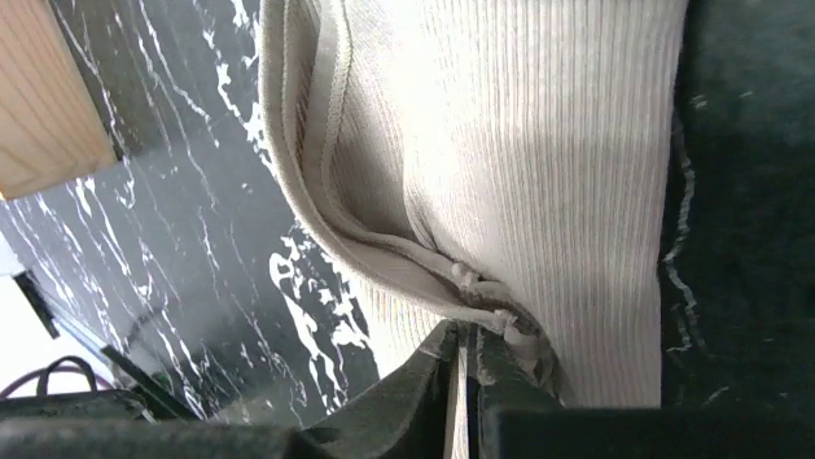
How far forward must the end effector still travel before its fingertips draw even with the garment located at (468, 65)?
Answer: 1.7 centimetres
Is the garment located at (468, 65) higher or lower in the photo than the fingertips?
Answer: higher
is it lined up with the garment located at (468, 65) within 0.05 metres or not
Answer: no
